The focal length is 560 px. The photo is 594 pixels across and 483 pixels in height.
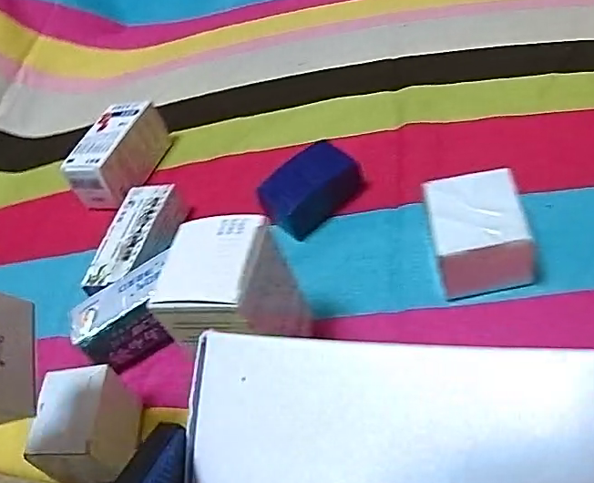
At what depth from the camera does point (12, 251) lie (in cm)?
38.1

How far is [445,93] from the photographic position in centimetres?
34.2

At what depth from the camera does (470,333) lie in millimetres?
226

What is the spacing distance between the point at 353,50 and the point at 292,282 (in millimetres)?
249

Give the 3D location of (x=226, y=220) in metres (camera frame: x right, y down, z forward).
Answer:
(-0.027, -0.008, 0.210)

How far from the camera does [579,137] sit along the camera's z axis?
0.924 ft

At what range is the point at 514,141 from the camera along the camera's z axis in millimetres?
295

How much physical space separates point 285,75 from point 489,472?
0.371 metres

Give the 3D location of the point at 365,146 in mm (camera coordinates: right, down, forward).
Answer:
(40, -56, 328)

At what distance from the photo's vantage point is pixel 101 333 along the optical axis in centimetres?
25.3

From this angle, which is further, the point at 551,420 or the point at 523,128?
the point at 523,128

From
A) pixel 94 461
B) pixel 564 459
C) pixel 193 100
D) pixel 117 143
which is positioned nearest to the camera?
pixel 564 459

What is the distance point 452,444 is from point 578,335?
14.8cm

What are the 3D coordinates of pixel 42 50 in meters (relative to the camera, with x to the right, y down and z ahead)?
(-0.277, -0.201, 0.532)

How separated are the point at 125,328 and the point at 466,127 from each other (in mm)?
217

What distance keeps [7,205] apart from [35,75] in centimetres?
16.7

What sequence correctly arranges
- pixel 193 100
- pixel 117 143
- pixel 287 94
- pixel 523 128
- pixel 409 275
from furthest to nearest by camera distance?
1. pixel 193 100
2. pixel 287 94
3. pixel 117 143
4. pixel 523 128
5. pixel 409 275

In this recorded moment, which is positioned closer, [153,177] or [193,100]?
[153,177]

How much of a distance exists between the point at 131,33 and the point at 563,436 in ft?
1.957

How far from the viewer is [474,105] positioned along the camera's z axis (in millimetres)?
326

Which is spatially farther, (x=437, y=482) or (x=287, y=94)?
(x=287, y=94)

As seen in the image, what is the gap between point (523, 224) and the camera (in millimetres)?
213

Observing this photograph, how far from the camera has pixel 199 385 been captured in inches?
4.40
